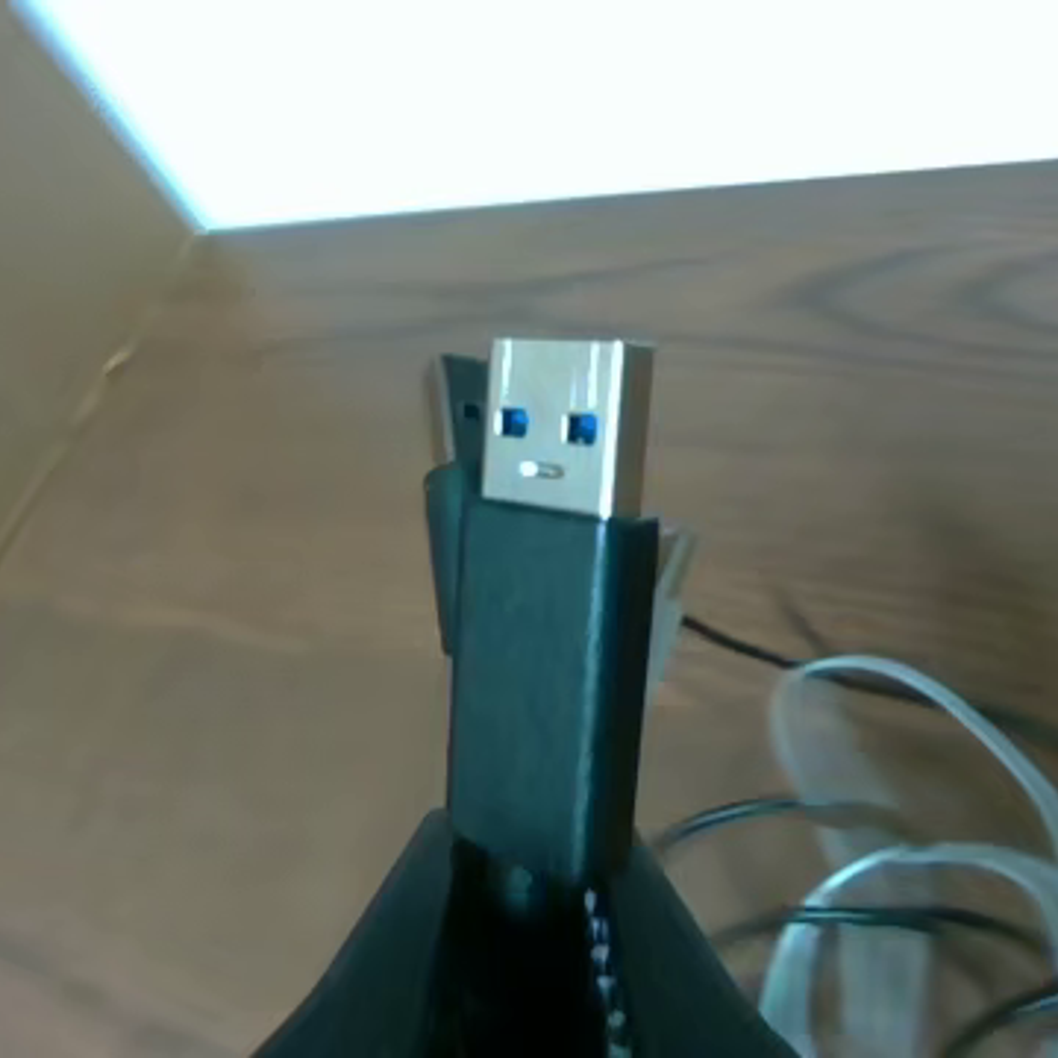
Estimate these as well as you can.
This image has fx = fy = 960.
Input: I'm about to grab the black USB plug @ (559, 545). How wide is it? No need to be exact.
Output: 2 centimeters.
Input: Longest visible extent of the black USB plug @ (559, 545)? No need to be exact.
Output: 5 centimeters.
